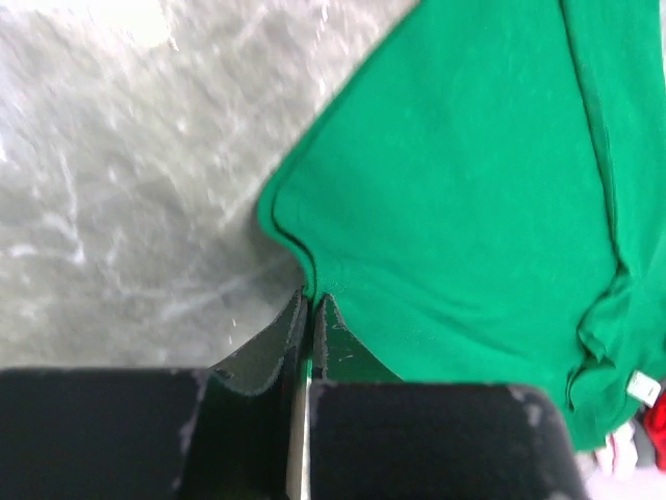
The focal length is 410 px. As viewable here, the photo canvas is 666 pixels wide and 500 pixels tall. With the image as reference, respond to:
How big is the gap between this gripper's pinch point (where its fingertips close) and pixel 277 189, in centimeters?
7.3

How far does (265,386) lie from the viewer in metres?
0.064

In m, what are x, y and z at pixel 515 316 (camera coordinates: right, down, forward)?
(0.159, 0.055, 0.351)

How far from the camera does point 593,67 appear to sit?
0.907 ft

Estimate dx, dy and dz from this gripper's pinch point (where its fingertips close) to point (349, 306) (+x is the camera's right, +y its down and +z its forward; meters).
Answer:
(0.017, 0.015, 0.098)

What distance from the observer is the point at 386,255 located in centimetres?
24.9

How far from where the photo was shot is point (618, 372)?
48.8 centimetres

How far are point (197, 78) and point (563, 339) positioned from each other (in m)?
0.418

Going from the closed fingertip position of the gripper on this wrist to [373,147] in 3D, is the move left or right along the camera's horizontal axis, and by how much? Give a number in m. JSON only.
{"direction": "right", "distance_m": 0.028}

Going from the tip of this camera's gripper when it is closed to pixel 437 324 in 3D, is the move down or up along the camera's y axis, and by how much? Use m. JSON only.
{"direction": "down", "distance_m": 0.035}

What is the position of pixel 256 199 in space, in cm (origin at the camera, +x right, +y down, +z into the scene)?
(-3.6, -2.6, 19.6)

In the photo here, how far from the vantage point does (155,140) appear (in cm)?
16.4

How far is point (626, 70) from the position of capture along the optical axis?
29.9cm

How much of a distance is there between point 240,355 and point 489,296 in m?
0.274

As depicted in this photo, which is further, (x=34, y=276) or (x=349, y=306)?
(x=349, y=306)

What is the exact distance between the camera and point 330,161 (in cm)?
20.7

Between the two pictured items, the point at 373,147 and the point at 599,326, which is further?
the point at 599,326

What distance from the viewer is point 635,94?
317mm

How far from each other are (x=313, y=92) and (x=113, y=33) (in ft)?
0.274

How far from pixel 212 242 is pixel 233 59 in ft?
0.264

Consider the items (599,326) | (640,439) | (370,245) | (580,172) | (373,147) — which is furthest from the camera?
(640,439)

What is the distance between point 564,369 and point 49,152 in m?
0.485

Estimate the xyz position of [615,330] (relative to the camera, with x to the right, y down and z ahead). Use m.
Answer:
(0.311, 0.085, 0.440)

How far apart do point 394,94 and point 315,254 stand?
0.306ft

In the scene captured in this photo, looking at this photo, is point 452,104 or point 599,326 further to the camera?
point 599,326

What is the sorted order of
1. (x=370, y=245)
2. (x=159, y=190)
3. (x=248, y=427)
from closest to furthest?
(x=248, y=427), (x=159, y=190), (x=370, y=245)

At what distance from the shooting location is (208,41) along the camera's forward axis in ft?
0.526
